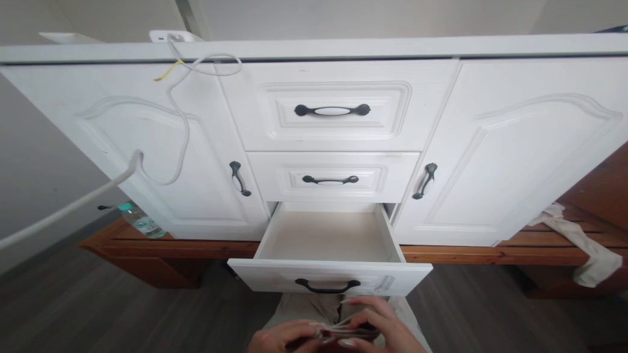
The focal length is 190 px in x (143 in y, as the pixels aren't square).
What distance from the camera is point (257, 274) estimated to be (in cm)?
39.1

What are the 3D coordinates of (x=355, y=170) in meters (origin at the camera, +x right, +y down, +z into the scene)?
(0.104, -0.017, 0.456)

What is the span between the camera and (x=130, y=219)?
0.718 meters

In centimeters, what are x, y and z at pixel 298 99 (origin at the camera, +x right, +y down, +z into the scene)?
(-2.7, -18.4, 35.4)

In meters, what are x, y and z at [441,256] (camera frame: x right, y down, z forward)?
(0.481, 0.404, 0.648)

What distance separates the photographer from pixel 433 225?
0.562m

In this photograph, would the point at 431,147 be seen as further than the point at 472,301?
No

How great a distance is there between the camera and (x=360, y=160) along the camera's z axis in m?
0.432

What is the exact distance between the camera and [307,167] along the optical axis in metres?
0.455

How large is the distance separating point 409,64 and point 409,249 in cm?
72.2

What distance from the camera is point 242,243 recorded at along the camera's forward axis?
2.320 feet

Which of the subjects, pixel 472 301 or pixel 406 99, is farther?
pixel 472 301

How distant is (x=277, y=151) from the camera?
0.431 metres

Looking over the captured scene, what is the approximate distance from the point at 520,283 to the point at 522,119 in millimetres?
1361

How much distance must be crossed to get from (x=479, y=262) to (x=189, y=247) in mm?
1168

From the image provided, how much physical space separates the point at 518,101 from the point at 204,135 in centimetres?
61.4

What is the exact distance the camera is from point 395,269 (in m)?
0.339

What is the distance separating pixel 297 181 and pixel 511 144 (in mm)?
487

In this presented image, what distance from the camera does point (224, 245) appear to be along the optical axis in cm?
72.4

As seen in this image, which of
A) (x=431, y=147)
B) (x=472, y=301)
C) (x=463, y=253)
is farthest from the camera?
(x=472, y=301)

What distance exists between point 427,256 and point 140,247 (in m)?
1.183

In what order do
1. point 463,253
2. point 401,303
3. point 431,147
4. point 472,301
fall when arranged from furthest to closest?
point 472,301 → point 463,253 → point 401,303 → point 431,147

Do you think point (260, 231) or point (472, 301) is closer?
point (260, 231)
